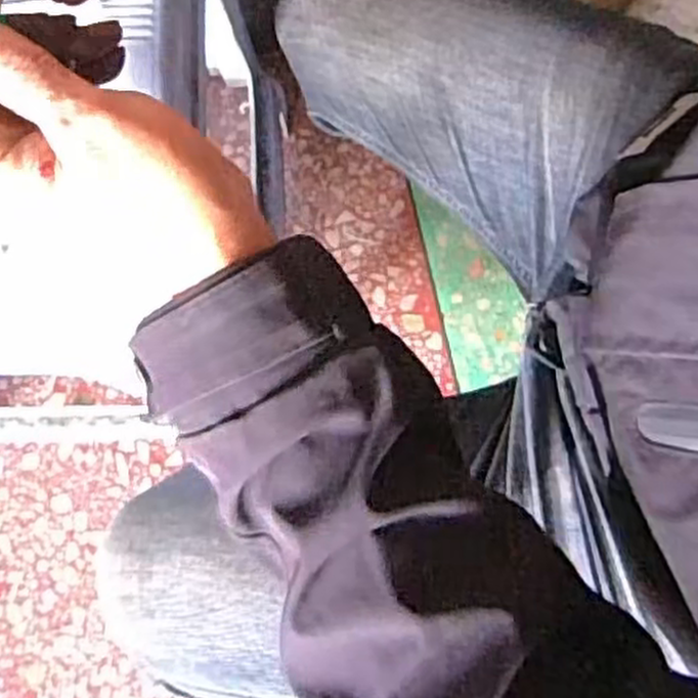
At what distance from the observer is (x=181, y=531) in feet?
1.672

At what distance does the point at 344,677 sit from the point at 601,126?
1.212 ft

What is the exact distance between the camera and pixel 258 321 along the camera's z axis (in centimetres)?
25.7

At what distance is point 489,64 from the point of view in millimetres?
514

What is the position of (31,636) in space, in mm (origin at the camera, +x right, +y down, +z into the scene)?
(-296, 250, 746)

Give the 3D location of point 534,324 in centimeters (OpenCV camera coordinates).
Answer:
(10.7, -2.2, 48.5)

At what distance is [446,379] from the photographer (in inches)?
31.05

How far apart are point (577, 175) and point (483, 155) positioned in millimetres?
65

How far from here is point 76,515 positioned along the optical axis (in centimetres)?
75.7

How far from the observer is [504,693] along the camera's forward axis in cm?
26.5

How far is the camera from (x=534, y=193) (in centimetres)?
52.6

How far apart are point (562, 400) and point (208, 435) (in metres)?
0.270

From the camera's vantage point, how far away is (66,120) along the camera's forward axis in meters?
0.229

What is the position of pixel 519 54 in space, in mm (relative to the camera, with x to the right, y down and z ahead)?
(111, -201, 505)

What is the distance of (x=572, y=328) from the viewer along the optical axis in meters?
0.455

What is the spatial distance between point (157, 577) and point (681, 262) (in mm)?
369
